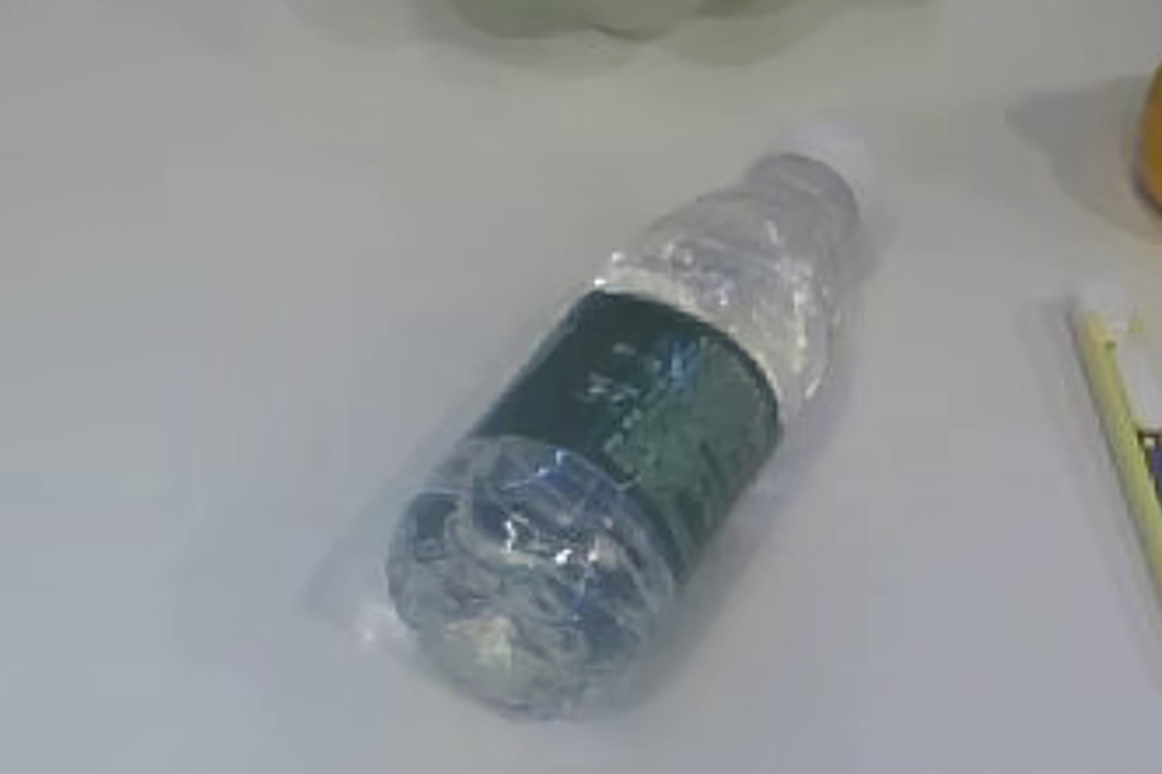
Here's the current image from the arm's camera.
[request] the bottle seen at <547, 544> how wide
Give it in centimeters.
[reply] 5.5
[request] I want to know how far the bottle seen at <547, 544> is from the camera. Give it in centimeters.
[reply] 35.6
